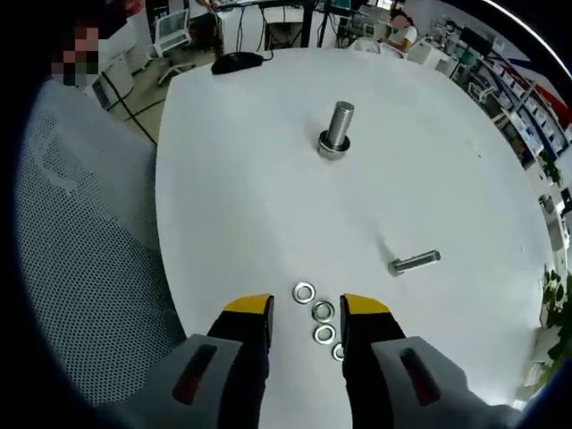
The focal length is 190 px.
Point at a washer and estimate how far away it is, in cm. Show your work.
Location: (302, 286)
Endpoints: (292, 293), (315, 293)
Size in pixels = 315 − 292 = 23 px
True size ≈ 1.9 cm
Distance = focal length × true size ÷ size in pixels = 190 × 1.9 ÷ 23 = 15.7 cm
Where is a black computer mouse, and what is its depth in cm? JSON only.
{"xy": [235, 62], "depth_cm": 28.4}
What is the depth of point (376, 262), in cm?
16.8
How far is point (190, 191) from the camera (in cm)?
17.9
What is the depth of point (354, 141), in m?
0.229
